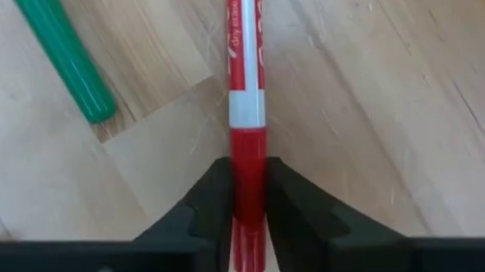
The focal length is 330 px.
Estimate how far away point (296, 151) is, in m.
0.104
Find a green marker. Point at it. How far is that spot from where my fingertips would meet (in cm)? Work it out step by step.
Where the fingertips would meet: at (246, 167), depth ≈ 10.9 cm
Green marker: at (53, 23), depth ≈ 9.4 cm
Ahead = object depth - fingertip depth = 9.4 - 10.9 = -1.5 cm
Right of the fingertips ≈ -5.6 cm
Down from the fingertips ≈ -4.4 cm
Distance = sqrt(ahead^2 + right^2 + down^2) = sqrt((-1.5)^2 + (-5.6)^2 + (-4.4)^2) = 7.3 cm
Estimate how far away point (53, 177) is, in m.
0.106
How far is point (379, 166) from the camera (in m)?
0.104
